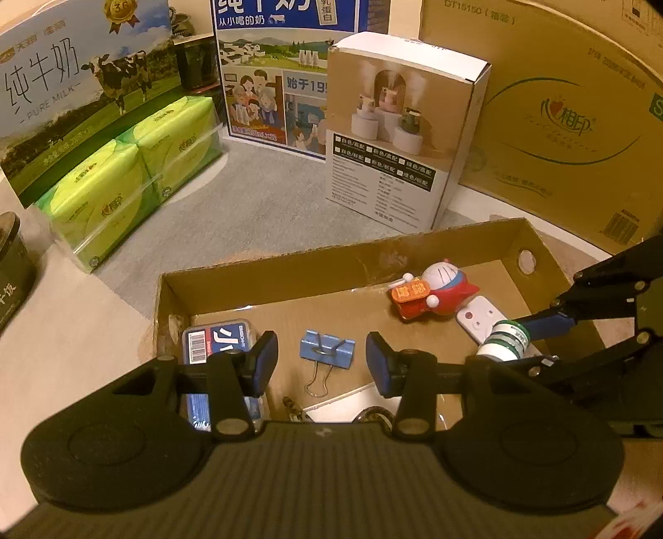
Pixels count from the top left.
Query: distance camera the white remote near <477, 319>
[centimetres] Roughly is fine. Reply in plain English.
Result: Seen from the camera, the white remote near <477, 319> lies at a depth of 25 centimetres.
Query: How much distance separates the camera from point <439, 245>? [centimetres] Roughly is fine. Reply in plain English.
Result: Looking through the camera, point <439, 245> is about 26 centimetres away.
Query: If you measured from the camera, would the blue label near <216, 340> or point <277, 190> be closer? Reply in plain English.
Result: When the blue label near <216, 340> and point <277, 190> are compared by distance to the camera, the closer is the blue label near <216, 340>.
